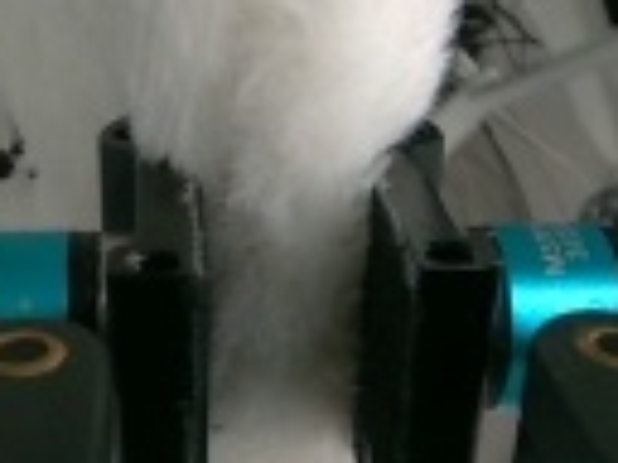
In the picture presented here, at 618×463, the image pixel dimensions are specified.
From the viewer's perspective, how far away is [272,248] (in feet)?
0.339

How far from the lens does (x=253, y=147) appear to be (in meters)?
0.101

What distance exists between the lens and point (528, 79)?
67.66 inches

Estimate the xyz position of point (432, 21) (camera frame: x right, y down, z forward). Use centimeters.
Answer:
(1.2, -2.1, 10.9)

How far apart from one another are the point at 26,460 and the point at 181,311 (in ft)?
0.084

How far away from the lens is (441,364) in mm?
91

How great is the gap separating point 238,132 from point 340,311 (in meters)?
0.021

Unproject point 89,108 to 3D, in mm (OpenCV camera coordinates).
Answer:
(-26, -14, 120)

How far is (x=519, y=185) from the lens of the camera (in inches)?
79.55

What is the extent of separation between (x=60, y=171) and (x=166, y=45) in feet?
0.125

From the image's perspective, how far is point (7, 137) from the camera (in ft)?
0.475

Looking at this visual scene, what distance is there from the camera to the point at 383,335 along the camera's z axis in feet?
0.323

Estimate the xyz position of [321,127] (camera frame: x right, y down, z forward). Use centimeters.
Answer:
(0.1, -1.0, 10.2)

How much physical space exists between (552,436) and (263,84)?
0.142ft

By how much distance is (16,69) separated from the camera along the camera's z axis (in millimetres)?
135

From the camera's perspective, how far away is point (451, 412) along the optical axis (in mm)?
93
